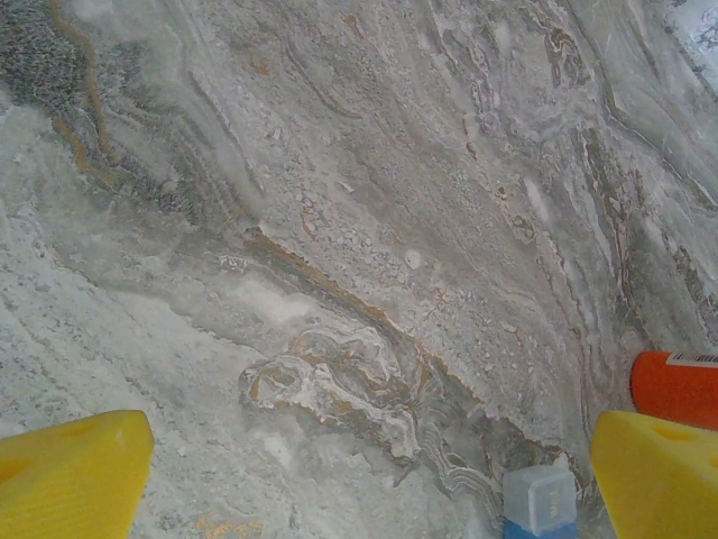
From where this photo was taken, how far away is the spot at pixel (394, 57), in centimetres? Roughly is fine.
about 24 centimetres

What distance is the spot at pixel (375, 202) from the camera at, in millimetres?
about 229 millimetres

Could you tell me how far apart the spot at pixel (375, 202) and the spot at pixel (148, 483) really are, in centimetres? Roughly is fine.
about 16 centimetres

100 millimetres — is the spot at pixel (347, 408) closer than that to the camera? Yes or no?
no

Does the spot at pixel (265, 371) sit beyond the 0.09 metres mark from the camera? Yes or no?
yes

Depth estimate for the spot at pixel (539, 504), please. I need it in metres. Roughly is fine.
about 0.25 metres

